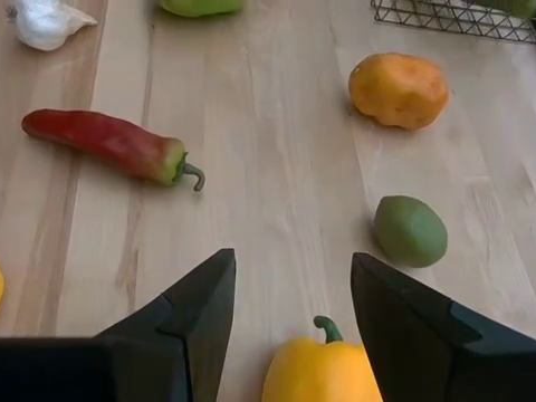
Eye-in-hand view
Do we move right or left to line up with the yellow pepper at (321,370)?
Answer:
From what I can see, right.
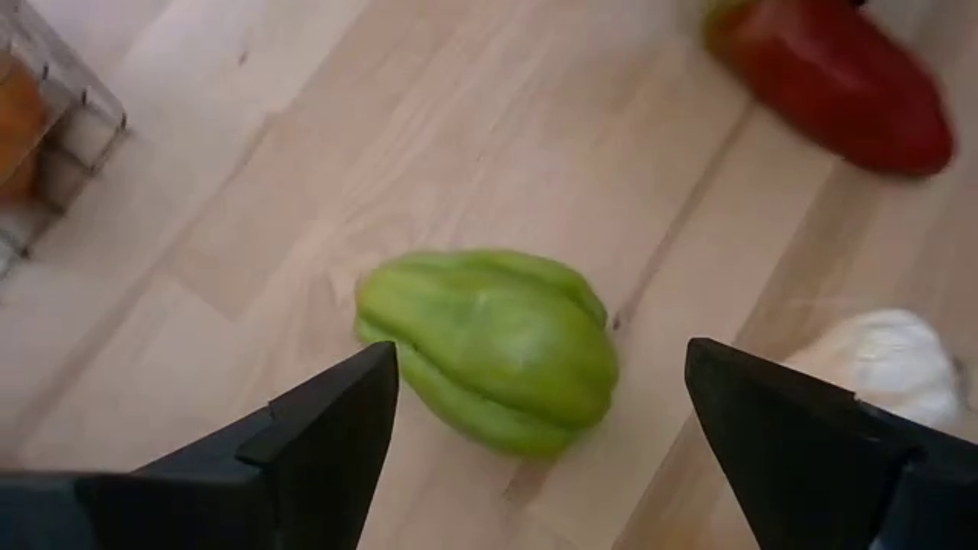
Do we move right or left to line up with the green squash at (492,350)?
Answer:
From what I can see, left.
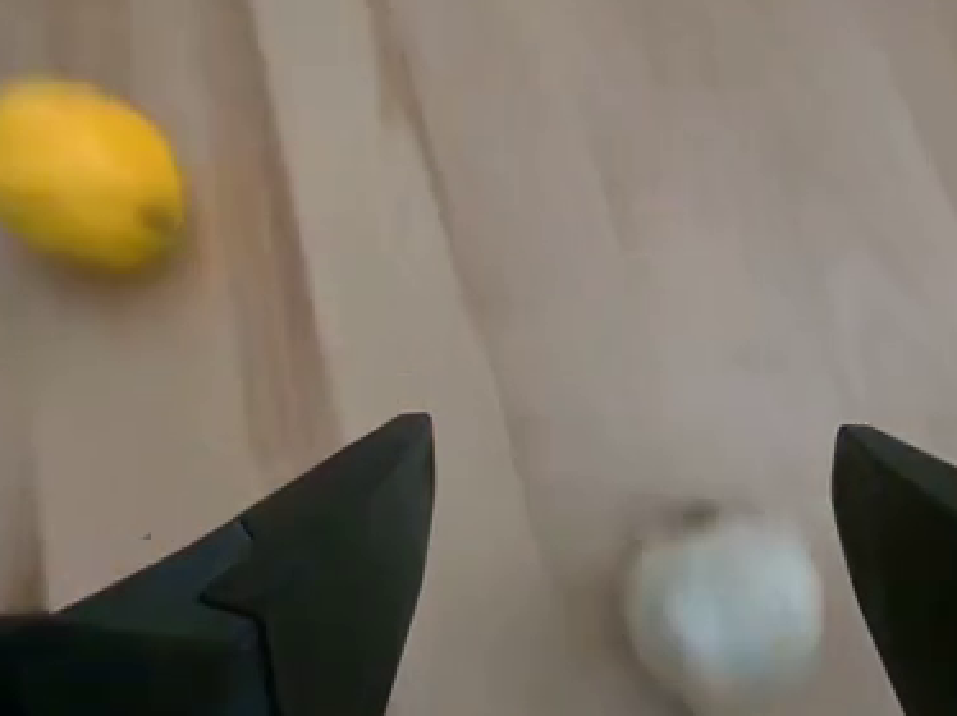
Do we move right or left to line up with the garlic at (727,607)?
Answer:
From what I can see, right.
